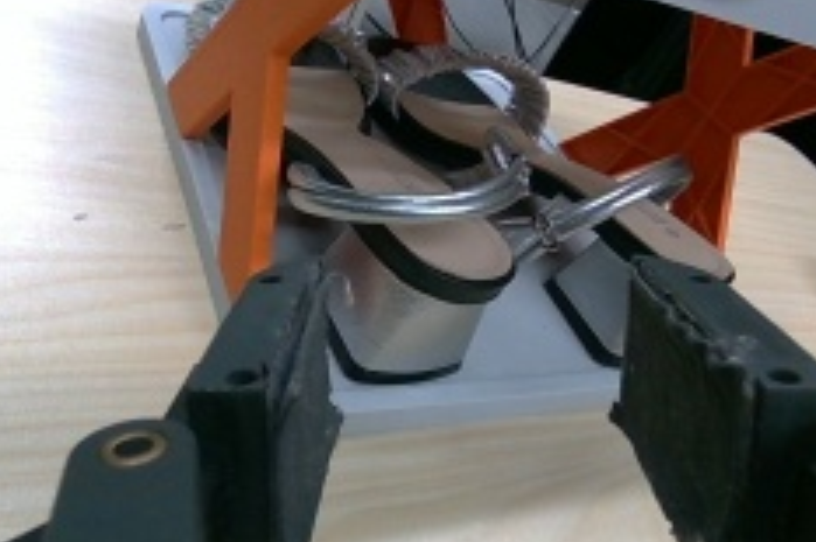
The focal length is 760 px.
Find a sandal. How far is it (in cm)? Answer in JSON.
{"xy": [418, 260], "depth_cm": 23.3}
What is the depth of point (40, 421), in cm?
20.8
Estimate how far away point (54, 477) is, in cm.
19.9
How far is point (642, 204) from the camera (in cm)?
32.9
